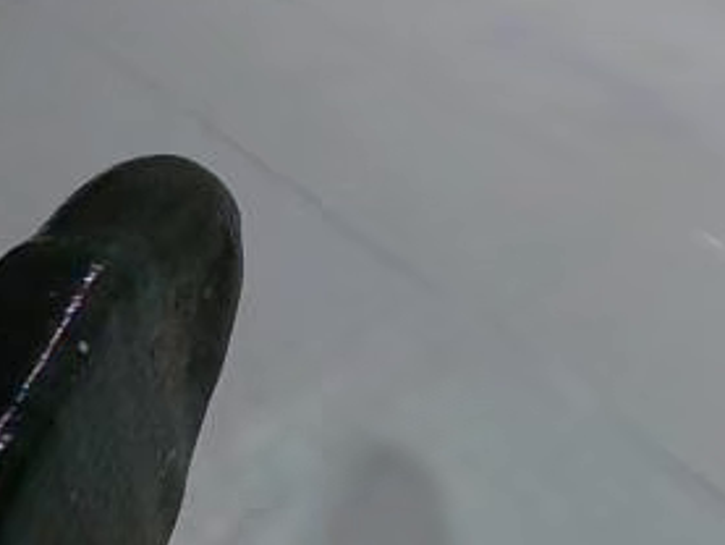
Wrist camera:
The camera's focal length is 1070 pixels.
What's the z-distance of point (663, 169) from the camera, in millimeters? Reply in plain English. Point (663, 169) has a depth from the camera of 379 millimeters.
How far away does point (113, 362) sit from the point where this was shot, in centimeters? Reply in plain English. The camera is separated from point (113, 362) by 7.5 centimeters.
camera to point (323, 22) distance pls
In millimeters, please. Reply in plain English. From where the picture was taken, point (323, 22) is about 423 millimeters away.
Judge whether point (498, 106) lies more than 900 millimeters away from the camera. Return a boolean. False
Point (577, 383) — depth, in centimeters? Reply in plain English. The camera sees point (577, 383) at a depth of 24.5 centimeters.
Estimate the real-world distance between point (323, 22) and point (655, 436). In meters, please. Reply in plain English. In the real scene, point (323, 22) and point (655, 436) are separated by 0.245 meters, point to point.
